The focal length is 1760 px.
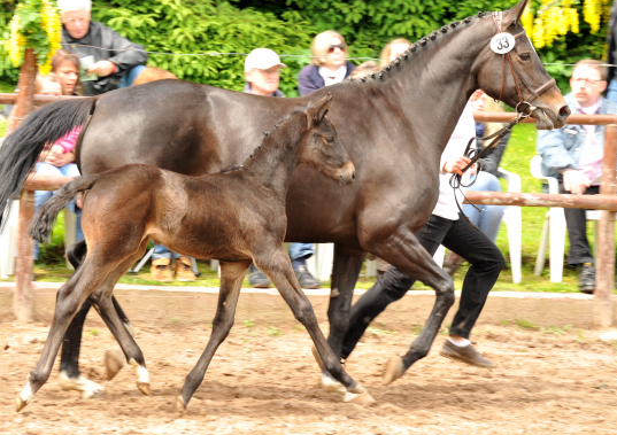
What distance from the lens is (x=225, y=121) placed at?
9.06 metres

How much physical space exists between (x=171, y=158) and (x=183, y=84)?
48 centimetres

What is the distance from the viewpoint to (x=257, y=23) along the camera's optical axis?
66.6 ft

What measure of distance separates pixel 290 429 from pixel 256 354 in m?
2.85

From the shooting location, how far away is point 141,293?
11669 millimetres

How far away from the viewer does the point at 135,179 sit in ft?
25.9

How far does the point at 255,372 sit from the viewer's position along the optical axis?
32.9 feet

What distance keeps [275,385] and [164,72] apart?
4.10 meters

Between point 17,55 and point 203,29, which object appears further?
point 203,29

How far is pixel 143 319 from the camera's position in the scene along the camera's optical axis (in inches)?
460

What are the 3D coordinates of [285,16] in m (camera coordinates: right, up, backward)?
(-0.27, 2.40, -20.99)

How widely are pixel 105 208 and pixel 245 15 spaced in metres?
12.9

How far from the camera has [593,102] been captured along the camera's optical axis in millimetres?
13159

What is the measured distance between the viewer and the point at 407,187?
9.22m

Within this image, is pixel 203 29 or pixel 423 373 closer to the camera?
pixel 423 373

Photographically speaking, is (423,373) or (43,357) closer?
(43,357)

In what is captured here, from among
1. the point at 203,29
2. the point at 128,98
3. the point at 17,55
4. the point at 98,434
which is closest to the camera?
the point at 98,434

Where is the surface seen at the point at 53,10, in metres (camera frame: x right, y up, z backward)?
(-1.59, 1.29, -10.98)

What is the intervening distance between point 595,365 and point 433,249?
1428 millimetres

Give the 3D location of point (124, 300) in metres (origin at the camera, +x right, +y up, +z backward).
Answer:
(-1.21, -0.55, -11.62)

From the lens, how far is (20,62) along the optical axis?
1123 centimetres

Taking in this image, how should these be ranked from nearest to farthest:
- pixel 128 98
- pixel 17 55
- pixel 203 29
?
pixel 128 98 → pixel 17 55 → pixel 203 29

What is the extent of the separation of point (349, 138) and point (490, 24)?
3.36ft
